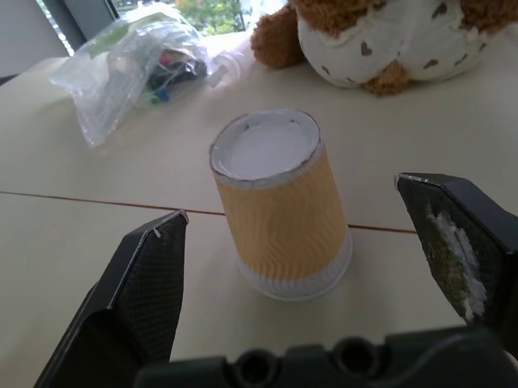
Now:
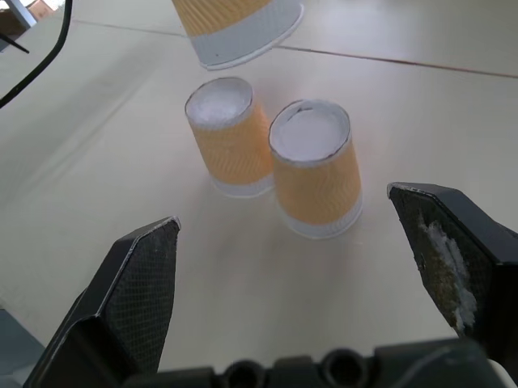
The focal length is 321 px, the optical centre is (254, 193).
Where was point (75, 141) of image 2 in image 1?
out of view
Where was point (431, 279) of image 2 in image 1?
on the gripper
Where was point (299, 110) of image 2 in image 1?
moved
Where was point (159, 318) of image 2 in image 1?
on the gripper
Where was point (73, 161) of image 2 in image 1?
out of view
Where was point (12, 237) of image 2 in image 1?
out of view
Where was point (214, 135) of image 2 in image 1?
moved
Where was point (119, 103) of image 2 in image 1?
out of view
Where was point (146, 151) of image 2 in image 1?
out of view
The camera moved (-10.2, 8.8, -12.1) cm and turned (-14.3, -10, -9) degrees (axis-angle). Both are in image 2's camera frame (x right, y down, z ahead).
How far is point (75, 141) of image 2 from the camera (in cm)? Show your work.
In image 1: out of view, so can't triangulate
Estimated depth ≈ 36.8 cm
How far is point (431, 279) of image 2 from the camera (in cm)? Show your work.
In image 1: it moves with the camera, so can't triangulate
Estimated depth ≈ 7.8 cm
